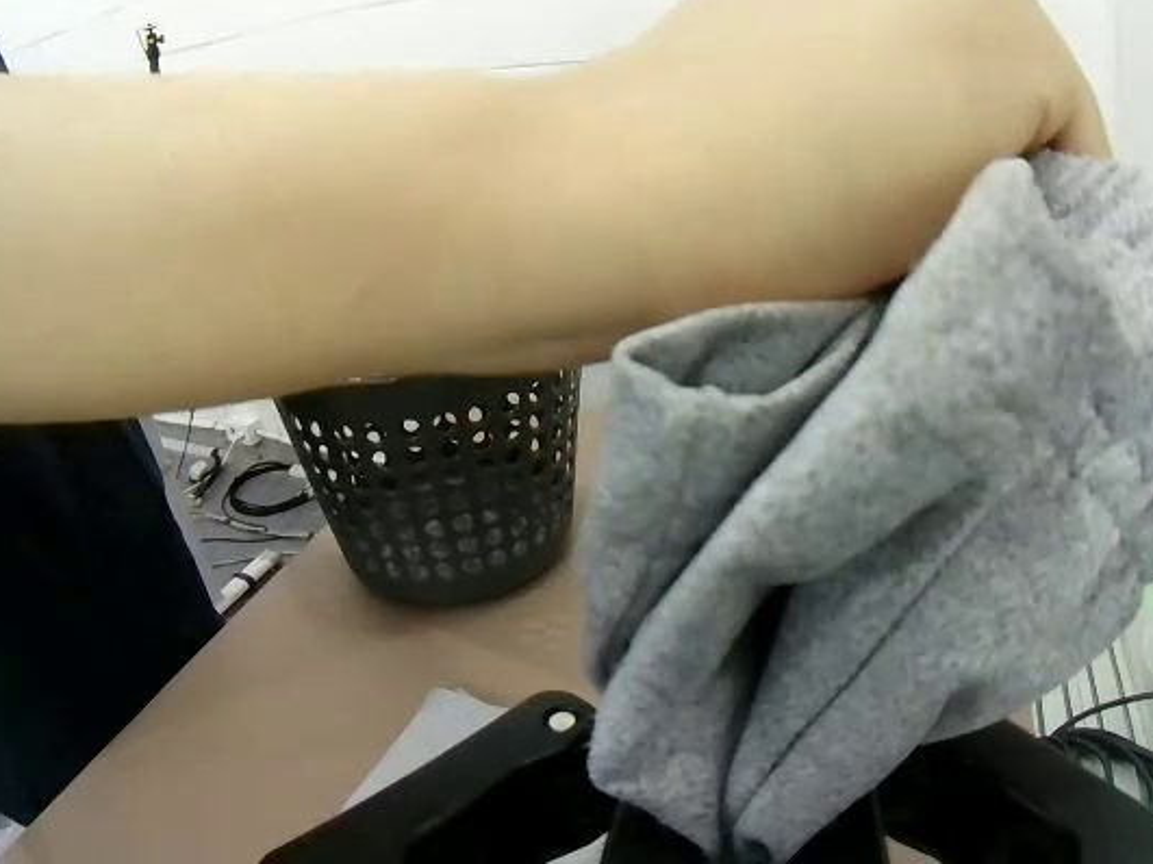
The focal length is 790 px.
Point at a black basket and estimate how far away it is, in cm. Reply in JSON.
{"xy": [441, 478], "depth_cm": 50.8}
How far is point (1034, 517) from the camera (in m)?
0.069
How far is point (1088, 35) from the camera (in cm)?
129.3
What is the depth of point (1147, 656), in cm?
57.7
